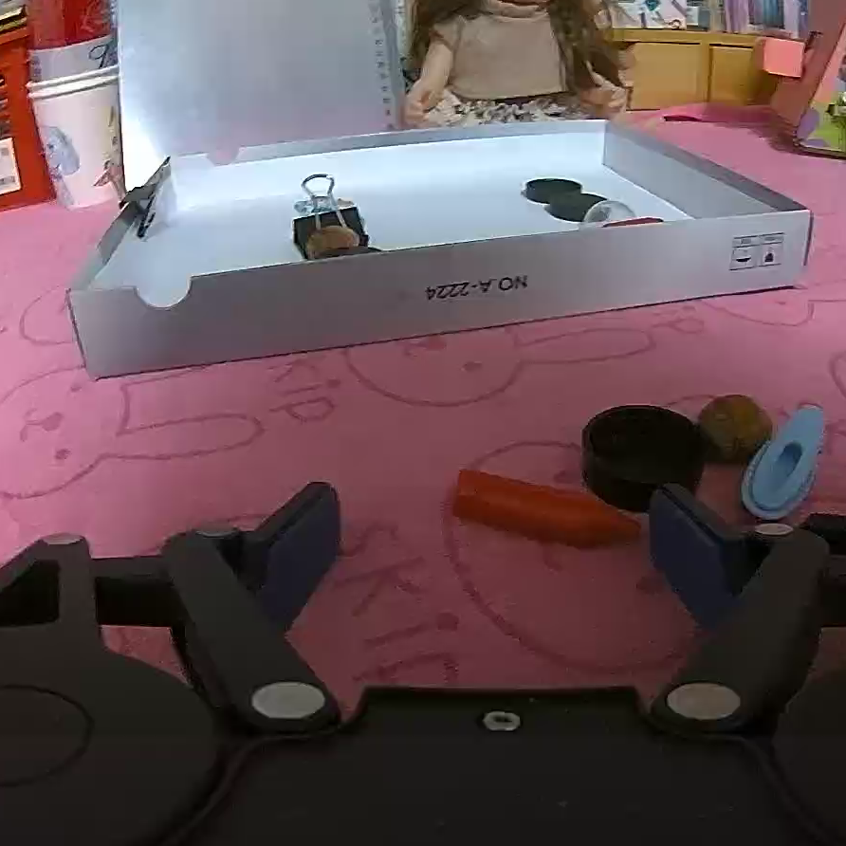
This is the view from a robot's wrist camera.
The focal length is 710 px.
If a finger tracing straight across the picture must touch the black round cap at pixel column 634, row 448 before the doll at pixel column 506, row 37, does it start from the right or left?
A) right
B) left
A)
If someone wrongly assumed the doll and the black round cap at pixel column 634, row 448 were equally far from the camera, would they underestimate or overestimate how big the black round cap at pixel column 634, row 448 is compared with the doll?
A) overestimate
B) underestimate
A)
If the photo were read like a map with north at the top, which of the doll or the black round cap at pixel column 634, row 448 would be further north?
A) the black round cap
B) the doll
B)
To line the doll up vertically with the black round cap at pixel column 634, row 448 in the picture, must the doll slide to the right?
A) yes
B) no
A)
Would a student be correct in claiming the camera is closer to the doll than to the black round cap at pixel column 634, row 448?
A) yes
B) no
B)
